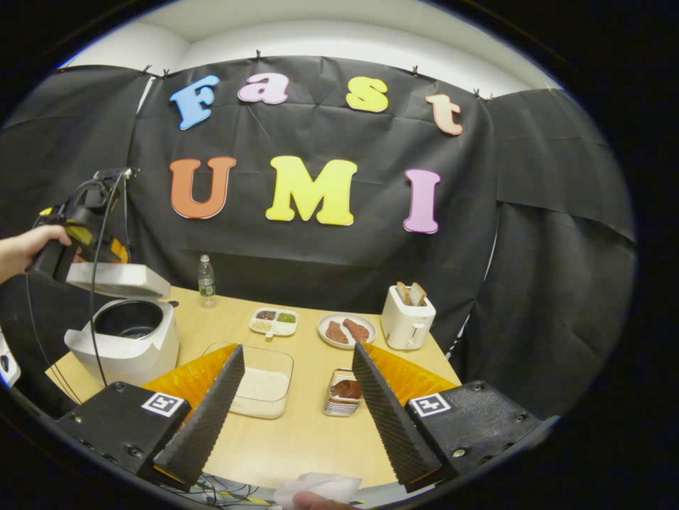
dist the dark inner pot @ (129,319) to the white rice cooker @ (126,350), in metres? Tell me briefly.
Around 0.277 m, point to point.
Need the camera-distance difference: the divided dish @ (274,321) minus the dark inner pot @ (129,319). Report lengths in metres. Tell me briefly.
Estimated 0.322 m.
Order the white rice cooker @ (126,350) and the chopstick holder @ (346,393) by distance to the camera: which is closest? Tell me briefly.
I'd say the white rice cooker.
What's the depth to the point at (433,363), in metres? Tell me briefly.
I'd estimate 0.606 m.
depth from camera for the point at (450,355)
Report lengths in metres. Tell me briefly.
1.090 m, roughly.
